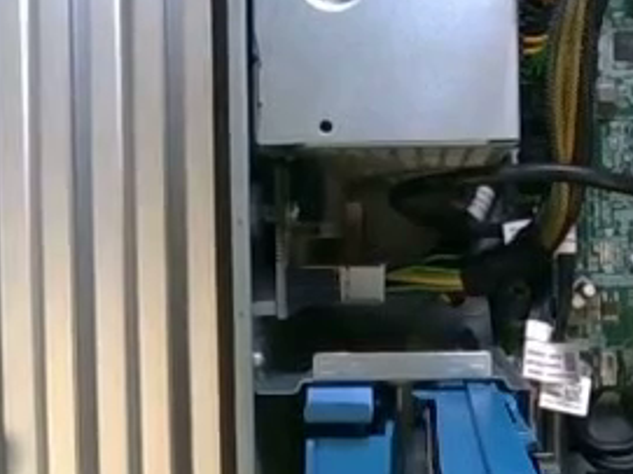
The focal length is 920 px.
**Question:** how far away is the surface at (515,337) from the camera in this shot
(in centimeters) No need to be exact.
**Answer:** ~34 centimeters

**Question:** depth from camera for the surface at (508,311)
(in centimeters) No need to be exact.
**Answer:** ~35 centimeters

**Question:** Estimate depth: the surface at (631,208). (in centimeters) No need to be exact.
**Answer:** ~36 centimeters

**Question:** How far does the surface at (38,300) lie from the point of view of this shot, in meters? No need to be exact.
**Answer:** ~0.41 meters

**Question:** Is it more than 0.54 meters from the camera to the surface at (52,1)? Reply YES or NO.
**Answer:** NO

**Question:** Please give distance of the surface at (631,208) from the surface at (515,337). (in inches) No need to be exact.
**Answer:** ~3 inches

